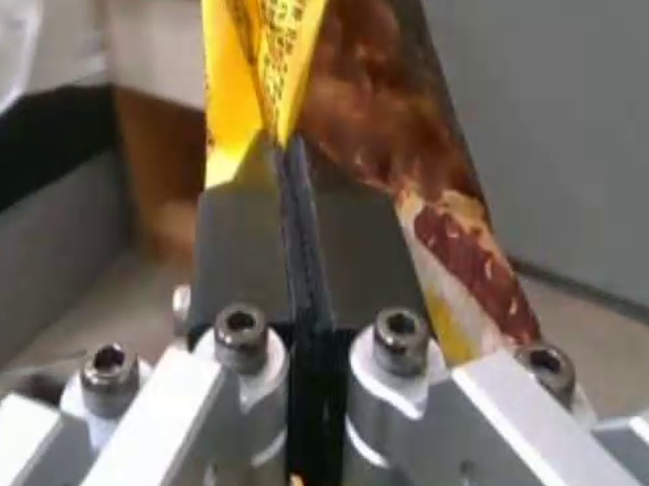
Q1. What is the distance between the camera and the surface at (575, 11)?
(a) 0.539 meters
(b) 0.898 meters
A1. b

Q2. What's the length of the vector from the surface at (575, 11) to the surface at (644, 119)?
(a) 0.138 meters
(b) 0.348 meters
(c) 0.553 meters
(d) 0.219 meters
A2. a

Q3. How far from the camera would you say the surface at (644, 119) is?
(a) 0.564 meters
(b) 0.904 meters
(c) 1.449 meters
A3. b

Q4. Which of these two is further from the camera: the surface at (591, 102), the surface at (86, 100)?
(a) the surface at (591, 102)
(b) the surface at (86, 100)
A4. b

